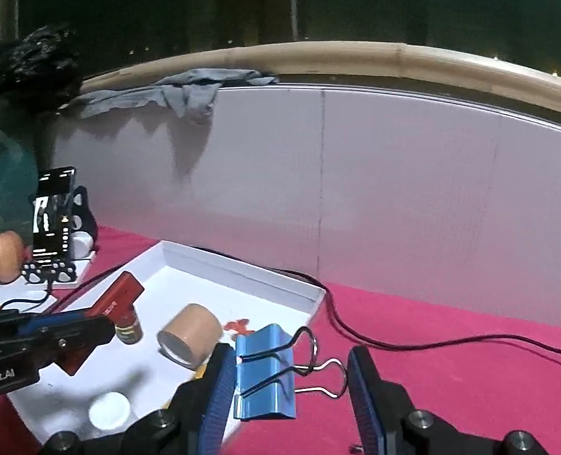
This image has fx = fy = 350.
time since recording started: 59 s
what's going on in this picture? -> a gripper is at a blue binder clip over a pink-covered table, with a white tray of small items, another robot arm holding something red, and a pale panel behind.
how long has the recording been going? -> it's been going for 59 seconds.
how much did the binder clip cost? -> the photo doesn't show what the binder clip cost.
Give me the depth of the blue binder clip at x=263, y=378. Round it. -> 11cm
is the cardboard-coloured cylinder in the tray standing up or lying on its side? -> lying on its side
